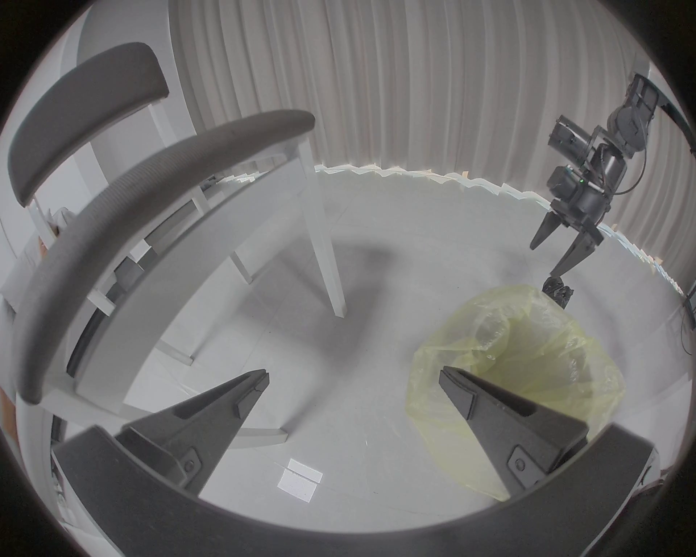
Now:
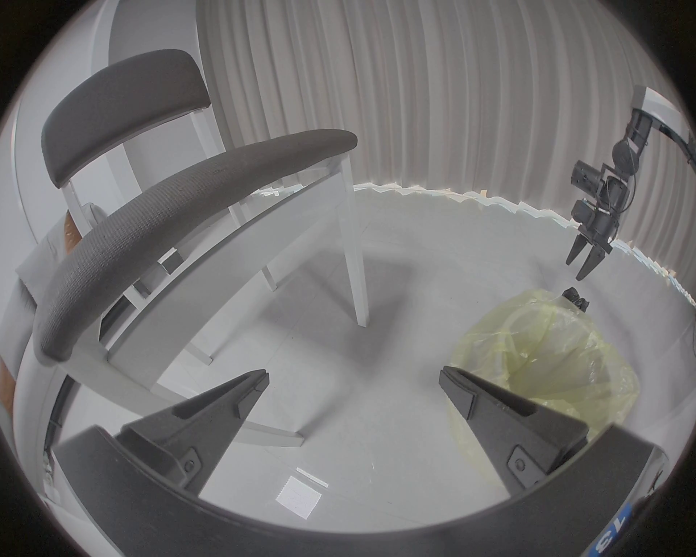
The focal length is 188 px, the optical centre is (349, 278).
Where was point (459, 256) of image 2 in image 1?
[439, 240]
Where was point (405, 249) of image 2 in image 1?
[383, 234]
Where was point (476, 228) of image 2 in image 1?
[457, 211]
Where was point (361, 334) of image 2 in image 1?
[338, 325]
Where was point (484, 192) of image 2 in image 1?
[466, 173]
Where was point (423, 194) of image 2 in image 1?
[404, 176]
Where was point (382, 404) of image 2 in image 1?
[362, 396]
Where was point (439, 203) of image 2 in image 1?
[419, 184]
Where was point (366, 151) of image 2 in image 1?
[344, 133]
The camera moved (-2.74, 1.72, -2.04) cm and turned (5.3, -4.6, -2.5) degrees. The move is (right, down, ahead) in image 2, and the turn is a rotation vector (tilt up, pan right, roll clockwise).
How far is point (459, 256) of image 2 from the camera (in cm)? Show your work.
Match in image 1: (439, 240)
Lens distortion: too large to triangulate
Depth ≈ 66.6 cm
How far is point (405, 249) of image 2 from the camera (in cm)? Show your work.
Match in image 1: (383, 234)
Lens distortion: small
Corrected for the turn = (383, 234) rotated by (-5.3, 4.6, 2.5) degrees = (400, 253)
Shift in x = 400 - 405 = -5 px, too small to triangulate
Depth ≈ 73.7 cm
